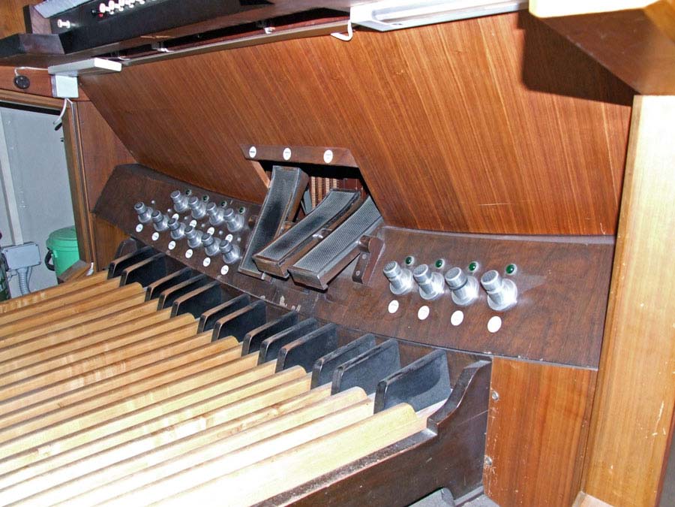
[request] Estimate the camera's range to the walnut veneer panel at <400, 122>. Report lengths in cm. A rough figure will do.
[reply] around 230 centimeters
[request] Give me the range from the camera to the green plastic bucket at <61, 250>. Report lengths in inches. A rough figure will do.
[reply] around 166 inches
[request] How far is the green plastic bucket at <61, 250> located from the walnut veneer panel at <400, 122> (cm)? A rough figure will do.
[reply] around 237 centimeters
